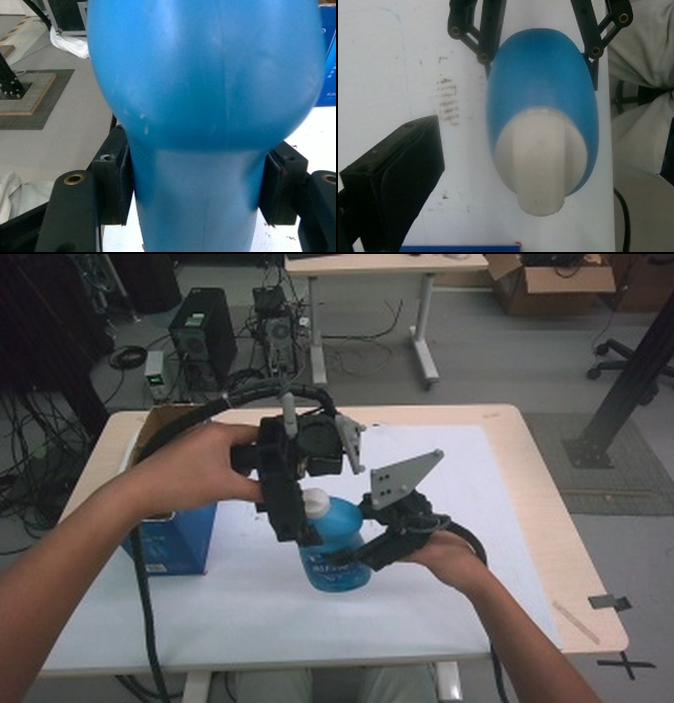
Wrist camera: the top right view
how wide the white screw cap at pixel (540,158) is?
~3 cm

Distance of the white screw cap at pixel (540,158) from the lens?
~8 cm

